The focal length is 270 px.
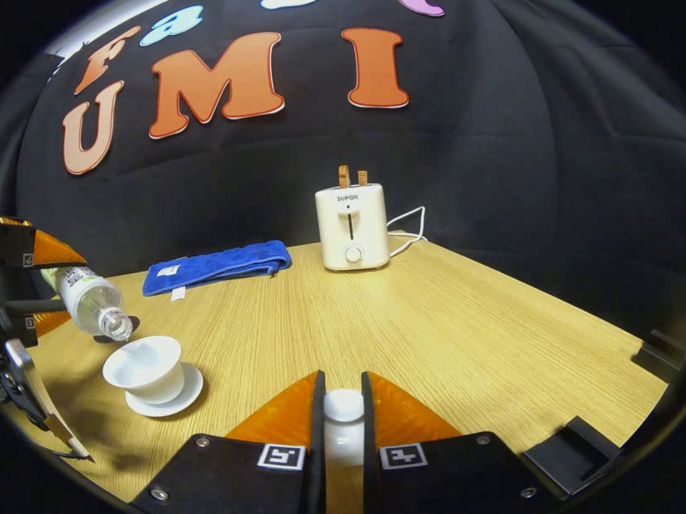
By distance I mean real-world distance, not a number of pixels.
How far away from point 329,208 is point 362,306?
0.222m

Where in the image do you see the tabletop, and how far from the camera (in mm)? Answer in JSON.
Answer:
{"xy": [454, 327], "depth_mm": 286}

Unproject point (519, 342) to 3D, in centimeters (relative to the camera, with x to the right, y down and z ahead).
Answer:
(19.3, 10.5, 23.1)

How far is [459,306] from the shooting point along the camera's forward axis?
1.097 ft

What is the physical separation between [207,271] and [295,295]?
250 mm

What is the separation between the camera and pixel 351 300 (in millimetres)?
393

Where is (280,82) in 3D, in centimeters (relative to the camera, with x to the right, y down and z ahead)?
(-16.7, -54.1, 56.4)

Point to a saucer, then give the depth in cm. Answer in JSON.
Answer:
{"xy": [172, 406], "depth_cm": 16.1}

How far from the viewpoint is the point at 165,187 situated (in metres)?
0.597

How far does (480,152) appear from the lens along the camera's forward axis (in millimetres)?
730

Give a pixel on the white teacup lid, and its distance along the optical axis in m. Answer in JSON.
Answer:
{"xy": [343, 406], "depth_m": 0.100}

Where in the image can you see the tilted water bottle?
(87, 298)

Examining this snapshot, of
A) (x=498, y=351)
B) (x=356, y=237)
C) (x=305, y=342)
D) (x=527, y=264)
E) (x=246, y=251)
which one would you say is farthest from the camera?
(x=527, y=264)

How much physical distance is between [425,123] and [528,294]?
2.163 ft

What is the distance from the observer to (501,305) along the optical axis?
0.317 meters

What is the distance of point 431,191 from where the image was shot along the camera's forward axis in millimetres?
799

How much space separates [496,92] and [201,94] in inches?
37.16

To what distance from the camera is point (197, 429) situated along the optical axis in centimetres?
15.3

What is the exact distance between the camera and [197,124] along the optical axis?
0.558 m

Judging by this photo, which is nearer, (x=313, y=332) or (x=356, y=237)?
(x=313, y=332)

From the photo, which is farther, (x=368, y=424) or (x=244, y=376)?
(x=244, y=376)

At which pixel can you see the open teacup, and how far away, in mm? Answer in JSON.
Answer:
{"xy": [144, 366], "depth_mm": 167}
